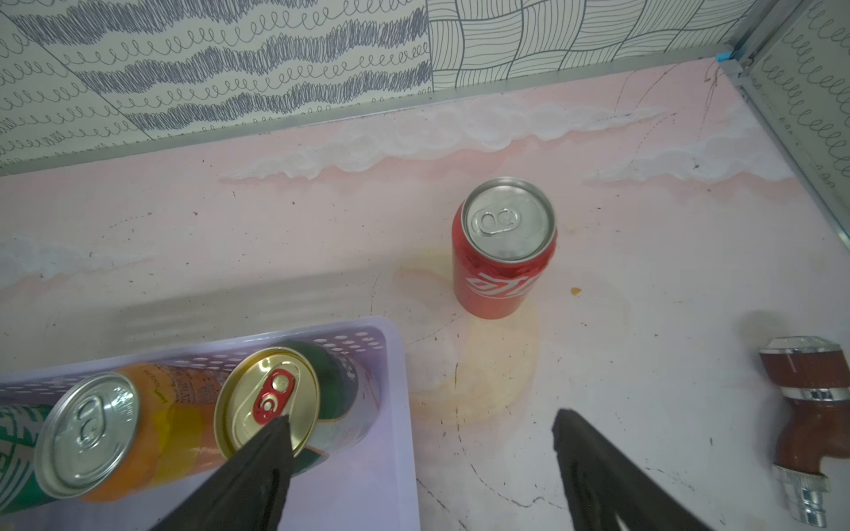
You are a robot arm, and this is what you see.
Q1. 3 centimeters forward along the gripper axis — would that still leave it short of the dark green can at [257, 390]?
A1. Yes.

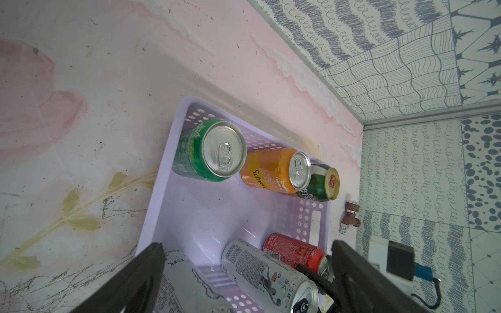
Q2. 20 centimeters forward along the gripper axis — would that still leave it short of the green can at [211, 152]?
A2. No.

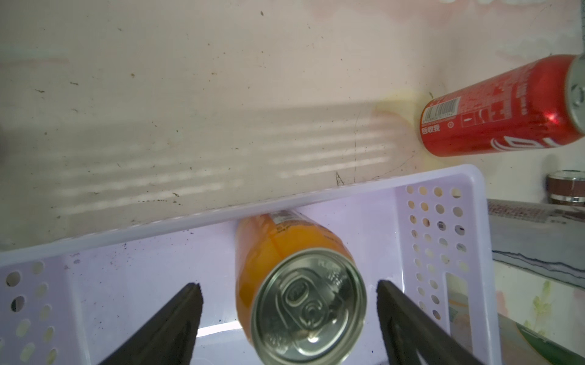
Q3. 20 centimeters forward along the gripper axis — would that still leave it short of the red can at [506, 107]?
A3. No.

